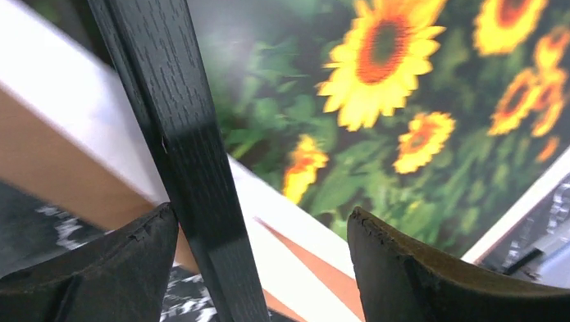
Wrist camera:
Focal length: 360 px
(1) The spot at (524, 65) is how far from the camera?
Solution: 23.5 cm
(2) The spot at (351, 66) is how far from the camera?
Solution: 16.5 cm
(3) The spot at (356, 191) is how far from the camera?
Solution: 21.0 cm
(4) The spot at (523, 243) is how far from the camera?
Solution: 40.4 cm
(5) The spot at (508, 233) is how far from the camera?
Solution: 36.2 cm
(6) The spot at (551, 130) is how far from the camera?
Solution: 29.9 cm
